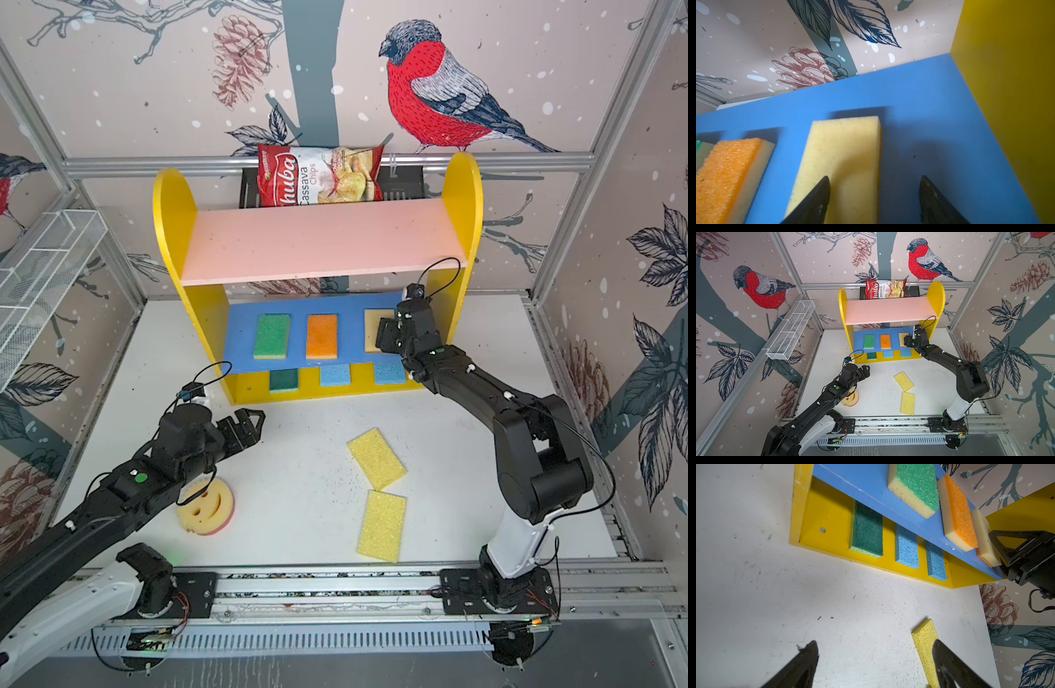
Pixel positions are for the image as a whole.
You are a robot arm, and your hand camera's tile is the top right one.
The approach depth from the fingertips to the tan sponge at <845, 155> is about 1.7 centimeters.
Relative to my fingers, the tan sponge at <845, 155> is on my left.
